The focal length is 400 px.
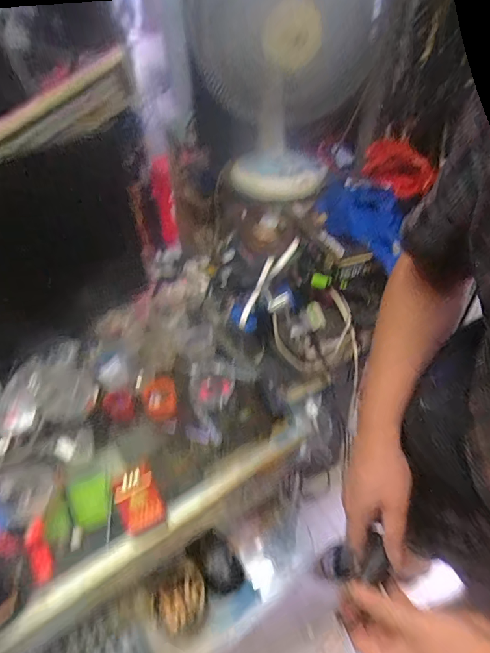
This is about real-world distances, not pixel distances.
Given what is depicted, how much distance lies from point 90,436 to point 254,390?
11.99 inches

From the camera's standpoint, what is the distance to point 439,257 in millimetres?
479

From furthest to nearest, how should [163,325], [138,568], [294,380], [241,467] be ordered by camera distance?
[294,380] → [163,325] → [241,467] → [138,568]

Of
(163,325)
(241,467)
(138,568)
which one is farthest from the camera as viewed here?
(163,325)

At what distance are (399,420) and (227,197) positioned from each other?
4.065 feet

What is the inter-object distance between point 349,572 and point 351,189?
3.663 ft

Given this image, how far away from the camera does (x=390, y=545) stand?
432mm

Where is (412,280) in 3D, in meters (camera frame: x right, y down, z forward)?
(0.206, -0.056, 0.489)

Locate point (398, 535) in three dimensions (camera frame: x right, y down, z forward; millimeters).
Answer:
(165, 225, 431)

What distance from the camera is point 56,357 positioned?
0.699 meters

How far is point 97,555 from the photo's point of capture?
560 millimetres

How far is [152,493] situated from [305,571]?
835 mm

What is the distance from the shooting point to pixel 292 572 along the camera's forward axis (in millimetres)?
1185

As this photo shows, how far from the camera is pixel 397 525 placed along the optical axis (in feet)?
1.423

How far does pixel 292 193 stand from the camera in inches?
46.68

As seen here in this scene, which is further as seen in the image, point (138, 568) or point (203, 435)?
point (203, 435)

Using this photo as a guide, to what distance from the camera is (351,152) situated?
3.996 ft

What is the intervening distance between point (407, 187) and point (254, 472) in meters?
0.712

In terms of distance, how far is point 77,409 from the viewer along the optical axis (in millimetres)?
677

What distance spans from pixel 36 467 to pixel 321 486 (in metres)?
0.842

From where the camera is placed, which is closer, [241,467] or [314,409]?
[241,467]

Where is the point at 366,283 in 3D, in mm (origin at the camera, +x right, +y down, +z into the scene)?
(277, -99, 912)

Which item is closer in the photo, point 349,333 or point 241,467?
point 241,467
